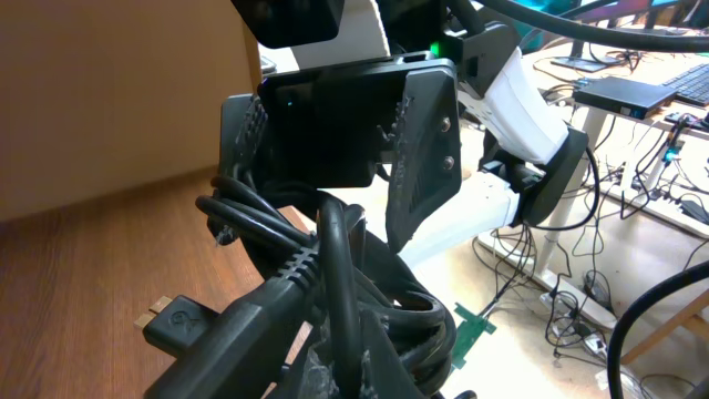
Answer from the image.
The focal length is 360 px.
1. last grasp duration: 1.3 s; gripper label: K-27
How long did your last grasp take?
My last grasp took 1.3 s.
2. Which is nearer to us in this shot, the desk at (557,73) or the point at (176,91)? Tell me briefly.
The point at (176,91) sits closer.
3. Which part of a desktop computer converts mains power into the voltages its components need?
The power supply unit
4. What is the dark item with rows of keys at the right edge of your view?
A keyboard
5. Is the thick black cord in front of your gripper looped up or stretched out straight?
It is looped up into a bundle.
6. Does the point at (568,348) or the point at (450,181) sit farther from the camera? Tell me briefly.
That would be the point at (568,348).
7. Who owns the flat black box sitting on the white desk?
I can't tell from the photo who owns it.
